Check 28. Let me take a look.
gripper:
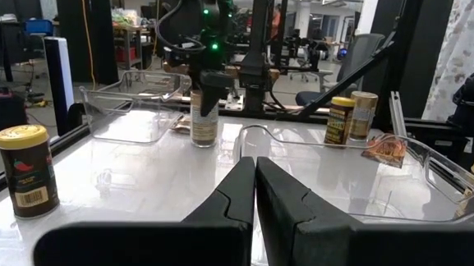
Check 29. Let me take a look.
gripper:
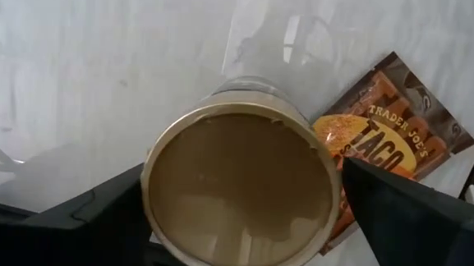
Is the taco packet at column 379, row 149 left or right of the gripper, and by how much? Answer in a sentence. Lining my fingers up with the taco packet at column 379, row 149 takes a sideways move of 85mm to the right.
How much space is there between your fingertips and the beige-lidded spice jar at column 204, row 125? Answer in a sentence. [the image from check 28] The beige-lidded spice jar at column 204, row 125 is located 430mm from the end effector's fingertips.
